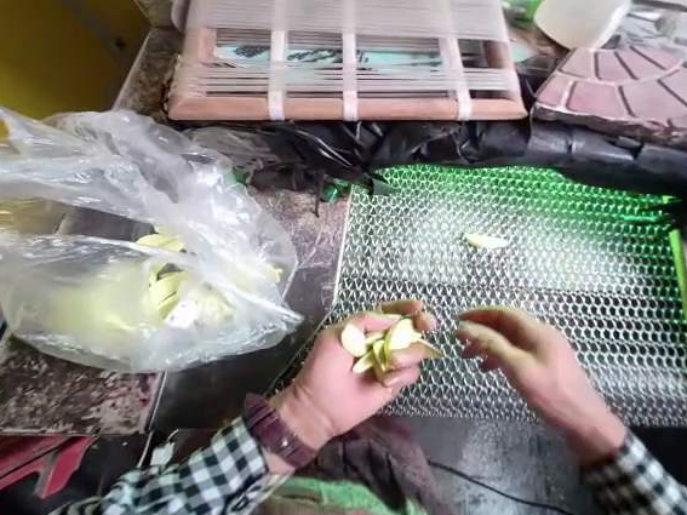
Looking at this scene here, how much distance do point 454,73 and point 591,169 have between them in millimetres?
186

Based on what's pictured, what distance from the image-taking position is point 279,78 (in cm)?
30.3

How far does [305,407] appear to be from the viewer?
31.5 centimetres

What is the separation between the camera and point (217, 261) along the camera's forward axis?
0.34 metres

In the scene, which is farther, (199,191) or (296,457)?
(199,191)

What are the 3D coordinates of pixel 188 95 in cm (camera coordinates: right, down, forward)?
(-12.4, -17.3, 30.4)

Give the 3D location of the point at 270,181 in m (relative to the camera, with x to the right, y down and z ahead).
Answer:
(-0.079, -0.113, 0.421)

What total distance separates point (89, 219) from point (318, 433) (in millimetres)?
365

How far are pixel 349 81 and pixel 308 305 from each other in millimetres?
302

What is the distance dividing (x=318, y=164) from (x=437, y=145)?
118 millimetres

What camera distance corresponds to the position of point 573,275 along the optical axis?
0.47 metres

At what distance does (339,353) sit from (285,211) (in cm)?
23.1

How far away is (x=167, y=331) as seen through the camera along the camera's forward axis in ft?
1.26

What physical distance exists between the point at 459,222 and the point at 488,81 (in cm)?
23.4

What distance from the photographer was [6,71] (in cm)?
101.4

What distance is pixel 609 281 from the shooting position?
0.46 metres

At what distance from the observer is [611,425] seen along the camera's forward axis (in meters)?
0.28

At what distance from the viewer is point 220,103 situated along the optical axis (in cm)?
29.9

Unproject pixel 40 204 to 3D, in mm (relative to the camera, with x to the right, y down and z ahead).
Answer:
(-300, -75, 422)
